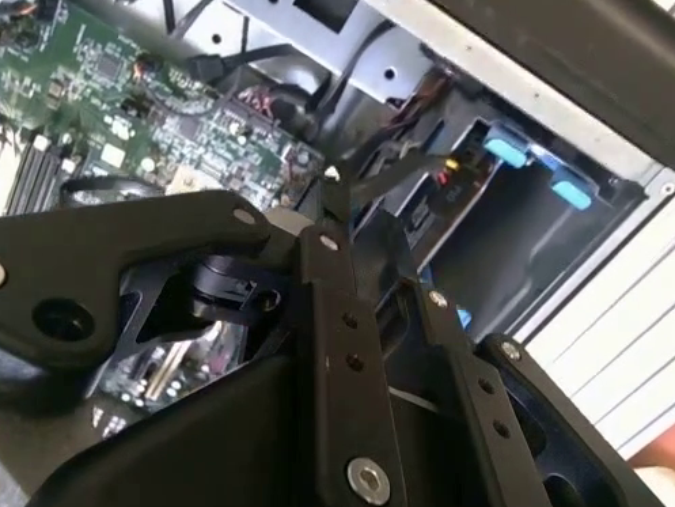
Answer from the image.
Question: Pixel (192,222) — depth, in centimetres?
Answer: 9.8

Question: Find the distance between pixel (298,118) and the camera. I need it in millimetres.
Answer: 335

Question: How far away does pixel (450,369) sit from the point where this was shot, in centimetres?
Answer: 9.3

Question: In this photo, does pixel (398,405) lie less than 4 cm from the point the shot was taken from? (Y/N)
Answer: N

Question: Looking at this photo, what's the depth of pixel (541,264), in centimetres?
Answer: 24.1

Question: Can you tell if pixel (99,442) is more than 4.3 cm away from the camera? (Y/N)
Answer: Y

